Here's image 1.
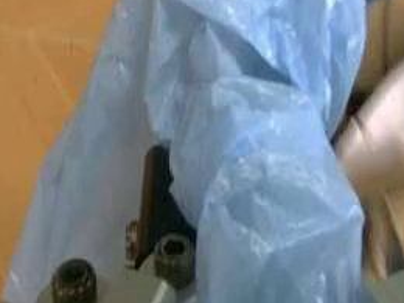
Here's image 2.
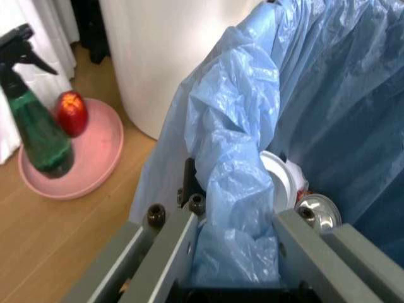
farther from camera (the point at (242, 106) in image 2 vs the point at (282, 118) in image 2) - The point at (282, 118) in image 2
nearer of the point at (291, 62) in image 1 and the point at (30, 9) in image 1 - The point at (291, 62) in image 1
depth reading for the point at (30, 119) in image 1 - 0.597 m
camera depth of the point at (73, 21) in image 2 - 0.583 m
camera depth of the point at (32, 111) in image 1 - 0.602 m
